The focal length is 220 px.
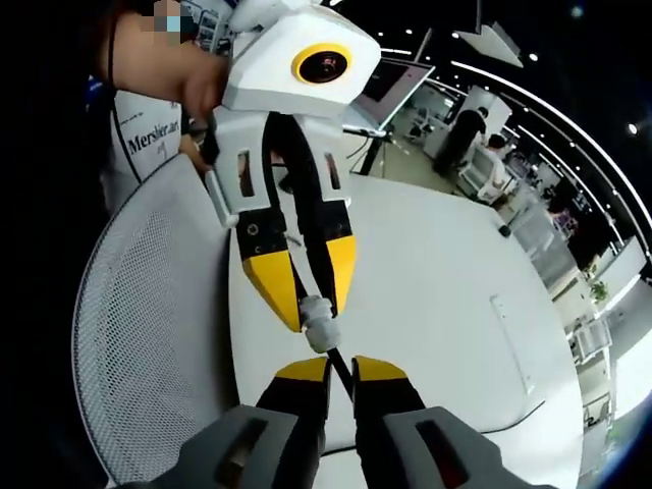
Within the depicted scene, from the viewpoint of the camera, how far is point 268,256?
10.4 centimetres

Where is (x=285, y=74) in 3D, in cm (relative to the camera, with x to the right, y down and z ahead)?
(-2.5, -9.1, 8.0)

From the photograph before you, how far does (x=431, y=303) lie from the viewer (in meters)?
0.380

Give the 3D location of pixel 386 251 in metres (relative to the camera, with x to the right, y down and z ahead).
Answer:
(0.106, -0.004, 0.433)

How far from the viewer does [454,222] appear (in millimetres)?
623

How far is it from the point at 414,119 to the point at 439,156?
1.165 m

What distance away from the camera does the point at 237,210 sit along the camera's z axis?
96 millimetres

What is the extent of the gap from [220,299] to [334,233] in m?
0.243

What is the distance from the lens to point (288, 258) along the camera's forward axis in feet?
0.357

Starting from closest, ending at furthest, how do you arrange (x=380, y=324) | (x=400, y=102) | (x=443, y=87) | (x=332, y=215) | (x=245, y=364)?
(x=332, y=215) → (x=245, y=364) → (x=380, y=324) → (x=400, y=102) → (x=443, y=87)

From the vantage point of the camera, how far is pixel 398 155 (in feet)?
9.668

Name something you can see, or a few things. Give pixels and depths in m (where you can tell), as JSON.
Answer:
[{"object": "gland", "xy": [318, 326], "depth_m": 0.113}, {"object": "cable", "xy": [345, 382]}]

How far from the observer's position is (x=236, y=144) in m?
0.095

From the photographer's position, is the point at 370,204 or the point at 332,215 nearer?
the point at 332,215

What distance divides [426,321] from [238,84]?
0.403 meters

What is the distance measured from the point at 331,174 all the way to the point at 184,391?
261mm

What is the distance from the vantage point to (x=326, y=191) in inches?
4.97
